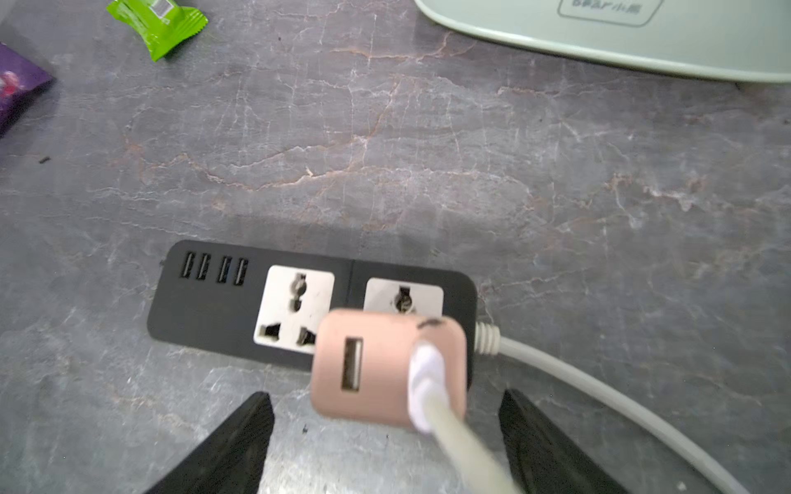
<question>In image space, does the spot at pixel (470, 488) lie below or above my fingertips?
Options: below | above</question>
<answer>below</answer>
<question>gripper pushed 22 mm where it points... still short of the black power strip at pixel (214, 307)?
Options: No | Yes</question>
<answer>Yes</answer>
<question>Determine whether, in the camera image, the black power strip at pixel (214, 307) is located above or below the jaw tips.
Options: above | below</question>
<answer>above</answer>
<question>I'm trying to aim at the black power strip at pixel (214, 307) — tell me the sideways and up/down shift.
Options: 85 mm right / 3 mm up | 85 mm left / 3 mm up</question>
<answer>85 mm left / 3 mm up</answer>
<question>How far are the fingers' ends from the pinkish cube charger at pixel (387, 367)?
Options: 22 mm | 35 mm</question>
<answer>35 mm</answer>
